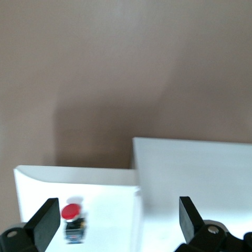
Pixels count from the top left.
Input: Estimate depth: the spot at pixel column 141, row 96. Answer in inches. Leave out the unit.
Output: 19.5
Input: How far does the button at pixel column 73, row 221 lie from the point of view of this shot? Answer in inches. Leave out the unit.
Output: 15.9
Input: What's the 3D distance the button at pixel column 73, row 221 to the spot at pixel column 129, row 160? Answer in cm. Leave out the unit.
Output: 20.6
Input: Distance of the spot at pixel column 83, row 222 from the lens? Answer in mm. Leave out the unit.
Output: 419
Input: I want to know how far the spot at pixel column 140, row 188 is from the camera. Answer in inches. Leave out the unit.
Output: 12.3
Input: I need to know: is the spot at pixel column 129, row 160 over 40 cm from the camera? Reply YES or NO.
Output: YES
